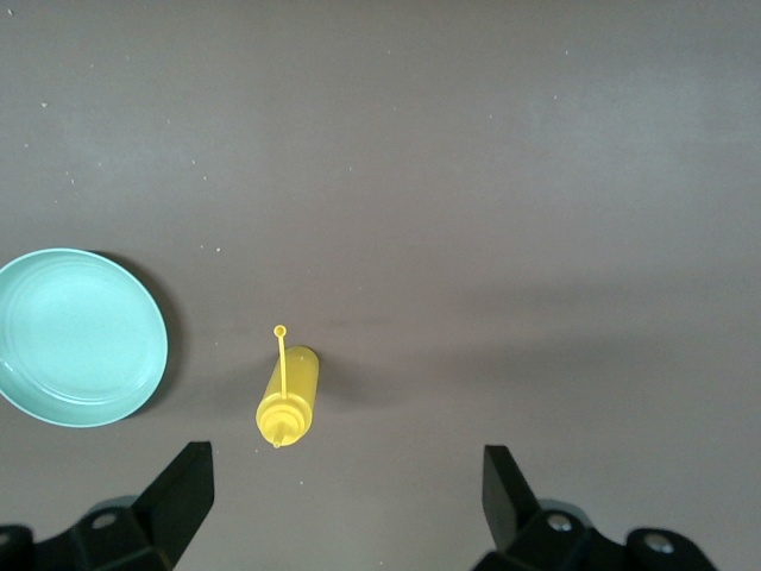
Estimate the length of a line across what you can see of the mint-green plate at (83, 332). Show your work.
Physical size: about 19.4 cm
Edges: (83, 251), (83, 426)
Apparent size = 426 - 251 = 175 px
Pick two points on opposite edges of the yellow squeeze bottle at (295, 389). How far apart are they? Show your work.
Physical size: about 4.4 cm
Edges: (267, 384), (315, 394)
Apparent size = sqrt((315 - 267)^2 + (394 - 384)^2) = 49 px
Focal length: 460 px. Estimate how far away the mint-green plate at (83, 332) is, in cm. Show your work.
Distance = focal length * physical size / apparent size = 460 * 19.4 / 175 = 51.0 cm
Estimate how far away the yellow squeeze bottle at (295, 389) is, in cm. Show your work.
Distance = focal length * physical size / apparent size = 460 * 4.4 / 49 = 41.3 cm
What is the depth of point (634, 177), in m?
0.508
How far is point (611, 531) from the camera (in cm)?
58.9
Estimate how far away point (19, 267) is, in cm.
47.5
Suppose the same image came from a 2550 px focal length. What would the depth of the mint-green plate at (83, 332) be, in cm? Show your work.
Distance = focal length * physical size / apparent size = 2550 * 19.4 / 175 = 282.7 cm
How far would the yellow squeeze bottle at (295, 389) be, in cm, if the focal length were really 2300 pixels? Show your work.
Distance = focal length * physical size / apparent size = 2300 * 4.4 / 49 = 206.5 cm
